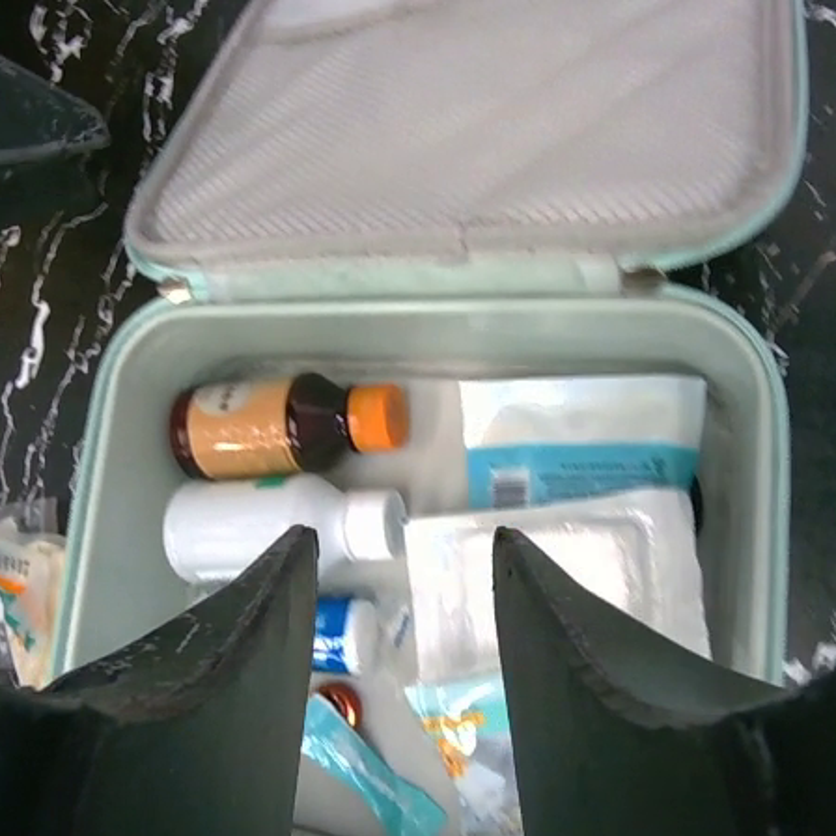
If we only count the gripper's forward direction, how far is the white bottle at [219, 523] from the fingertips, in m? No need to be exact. 0.10 meters
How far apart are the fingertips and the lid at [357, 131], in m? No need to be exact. 0.21 meters
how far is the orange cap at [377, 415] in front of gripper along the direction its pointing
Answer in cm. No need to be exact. 12 centimeters
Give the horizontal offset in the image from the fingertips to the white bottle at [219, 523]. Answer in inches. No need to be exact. 3 inches to the left
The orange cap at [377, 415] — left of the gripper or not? yes
